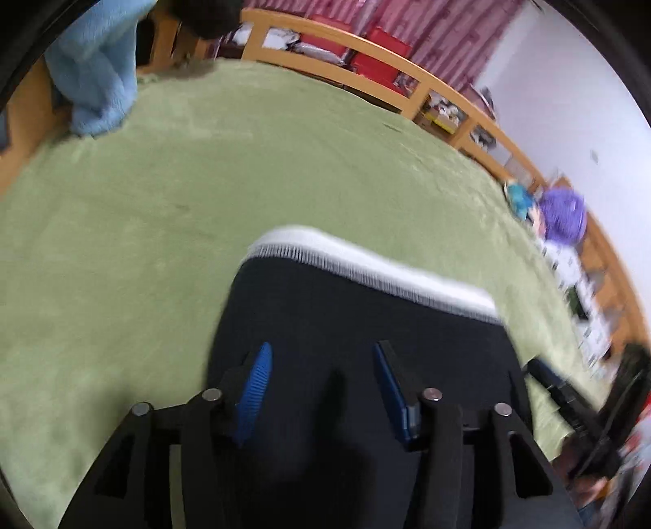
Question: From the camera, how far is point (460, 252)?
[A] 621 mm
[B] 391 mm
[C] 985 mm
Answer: [B]

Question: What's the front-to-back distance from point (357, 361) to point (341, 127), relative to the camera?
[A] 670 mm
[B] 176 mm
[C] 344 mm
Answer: [C]

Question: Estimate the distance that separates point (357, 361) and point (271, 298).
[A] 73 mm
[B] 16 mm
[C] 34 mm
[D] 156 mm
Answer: [A]

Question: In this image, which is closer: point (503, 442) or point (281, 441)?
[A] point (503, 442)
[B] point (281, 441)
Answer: [A]

